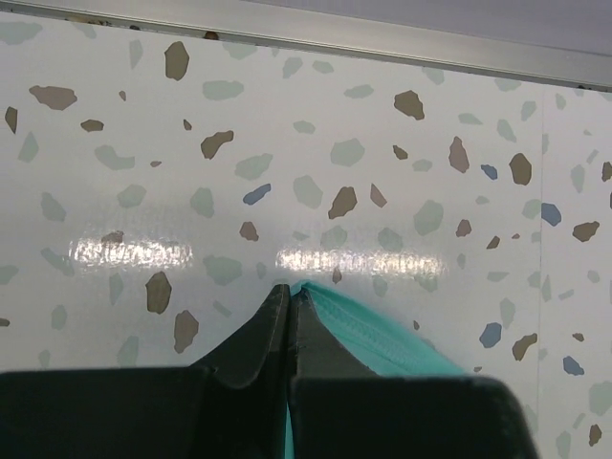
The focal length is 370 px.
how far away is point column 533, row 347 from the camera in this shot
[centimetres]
21.6cm

